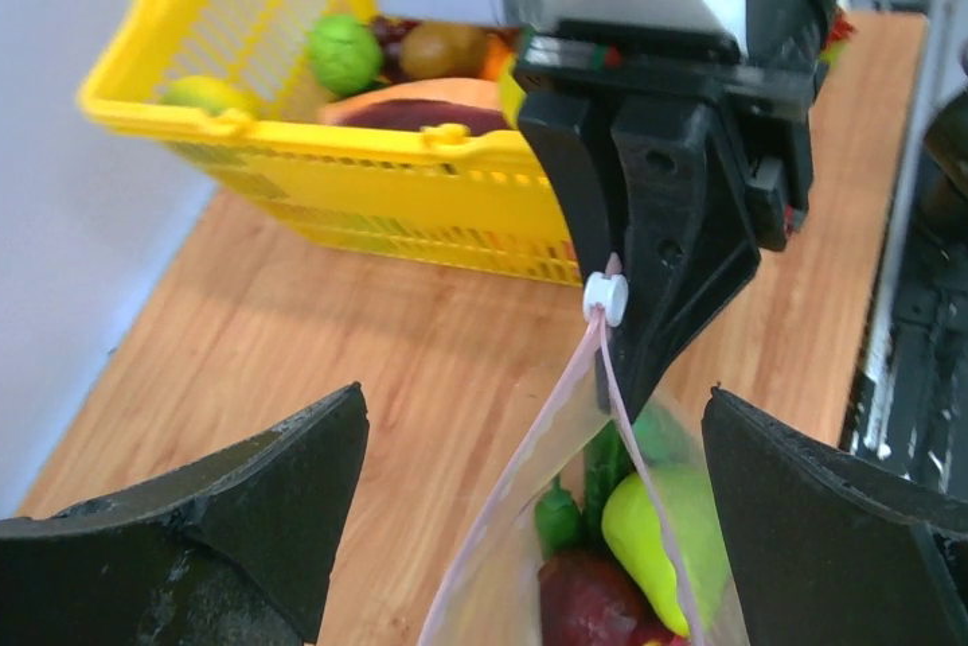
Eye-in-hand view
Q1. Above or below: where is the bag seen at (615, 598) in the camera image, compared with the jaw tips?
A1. Below.

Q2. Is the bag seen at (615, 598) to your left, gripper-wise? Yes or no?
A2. No.

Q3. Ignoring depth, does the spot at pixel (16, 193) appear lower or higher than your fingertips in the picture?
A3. Higher.

